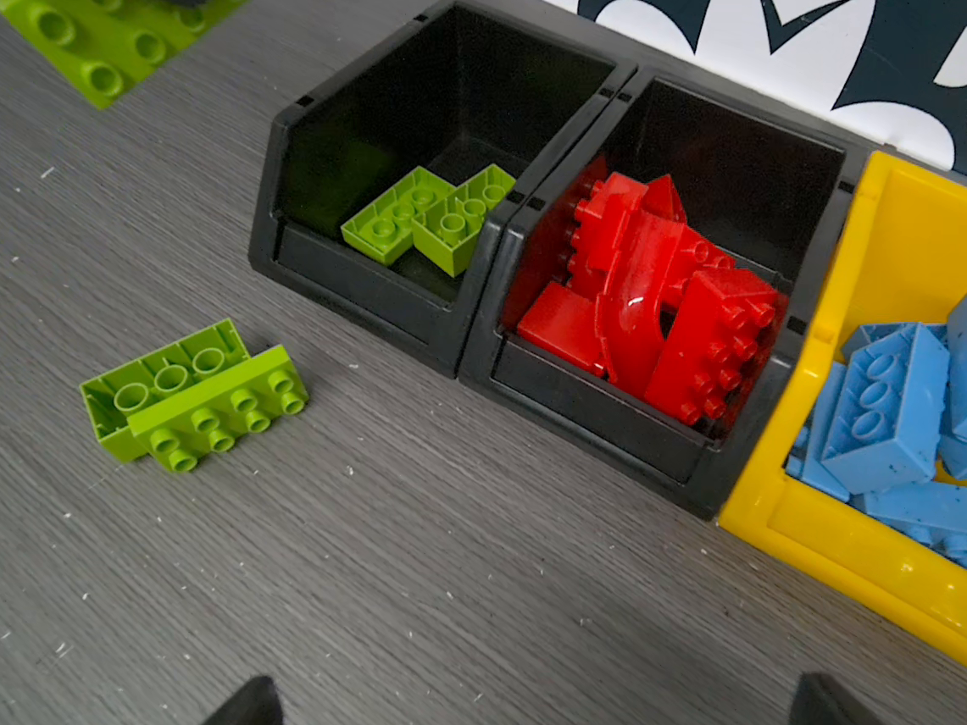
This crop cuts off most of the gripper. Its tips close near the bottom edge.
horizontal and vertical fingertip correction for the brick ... left: 4.7 inches and up: 3.8 inches
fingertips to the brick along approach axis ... 4.4 inches
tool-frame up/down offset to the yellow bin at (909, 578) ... down: 2.3 inches
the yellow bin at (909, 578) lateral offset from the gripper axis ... right: 4.8 inches
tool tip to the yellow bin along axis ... 3.4 inches
